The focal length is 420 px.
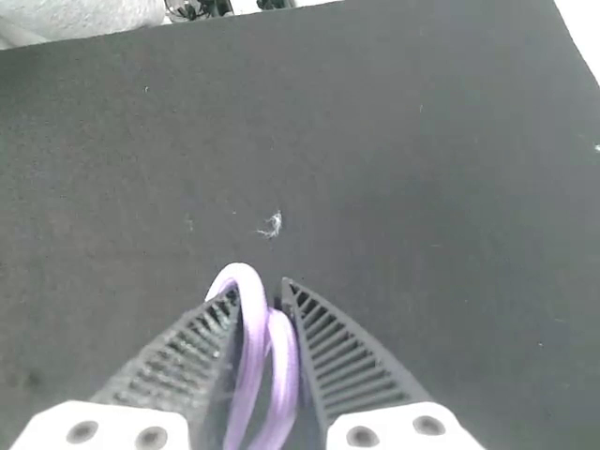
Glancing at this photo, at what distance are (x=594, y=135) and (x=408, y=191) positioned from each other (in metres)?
0.14

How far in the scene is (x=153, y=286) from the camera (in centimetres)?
27.1

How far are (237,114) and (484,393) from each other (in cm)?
24.3

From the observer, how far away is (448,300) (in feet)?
0.91

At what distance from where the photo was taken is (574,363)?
0.27m

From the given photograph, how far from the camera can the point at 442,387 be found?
0.26 metres

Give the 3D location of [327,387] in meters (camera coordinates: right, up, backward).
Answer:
(0.007, -0.036, -0.092)

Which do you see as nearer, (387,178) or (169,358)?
(169,358)

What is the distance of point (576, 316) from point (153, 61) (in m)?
0.34

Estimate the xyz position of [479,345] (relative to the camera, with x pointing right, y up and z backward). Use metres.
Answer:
(0.117, -0.079, -0.270)

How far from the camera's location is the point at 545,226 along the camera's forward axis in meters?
0.29

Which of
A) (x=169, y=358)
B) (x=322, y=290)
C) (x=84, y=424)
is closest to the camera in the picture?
(x=84, y=424)

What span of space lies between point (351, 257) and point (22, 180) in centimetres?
22.4

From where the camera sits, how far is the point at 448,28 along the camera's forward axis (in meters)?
0.32

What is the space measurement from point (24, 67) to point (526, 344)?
389 millimetres

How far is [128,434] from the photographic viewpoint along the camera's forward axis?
73 millimetres

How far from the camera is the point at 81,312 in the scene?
265mm

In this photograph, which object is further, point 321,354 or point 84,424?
point 321,354

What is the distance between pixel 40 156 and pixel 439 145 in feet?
0.90

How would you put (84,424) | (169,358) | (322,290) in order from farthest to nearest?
1. (322,290)
2. (169,358)
3. (84,424)

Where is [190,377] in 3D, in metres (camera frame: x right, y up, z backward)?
(-0.023, -0.034, -0.094)

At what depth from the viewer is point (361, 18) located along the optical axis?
321mm

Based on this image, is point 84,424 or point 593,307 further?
point 593,307
